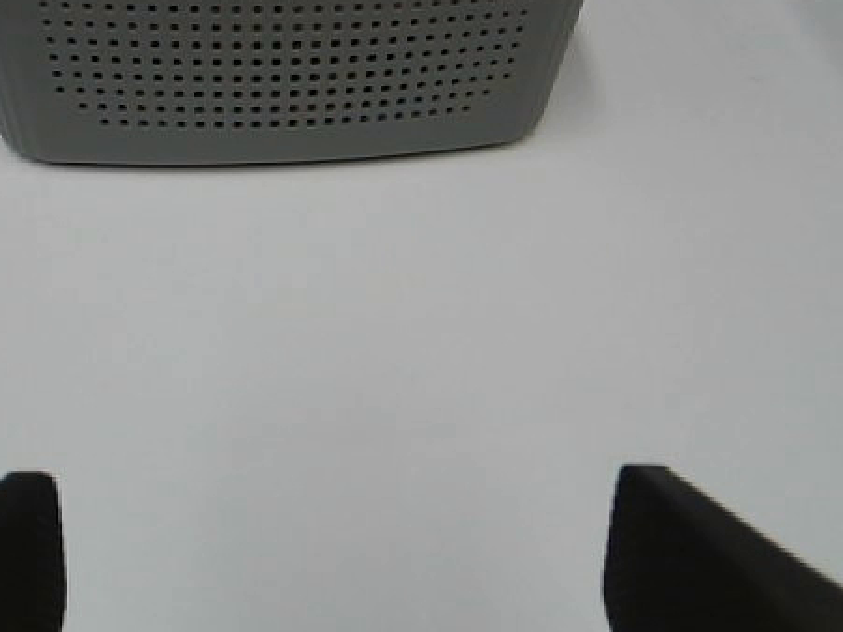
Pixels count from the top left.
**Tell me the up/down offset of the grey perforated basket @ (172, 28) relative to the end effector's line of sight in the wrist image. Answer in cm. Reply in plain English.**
Around 3.1 centimeters up, I think.

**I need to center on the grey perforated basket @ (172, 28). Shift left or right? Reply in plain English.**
Left, no doubt.

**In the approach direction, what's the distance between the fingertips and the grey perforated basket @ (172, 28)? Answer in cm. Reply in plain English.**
About 38.0 centimeters, forward only.

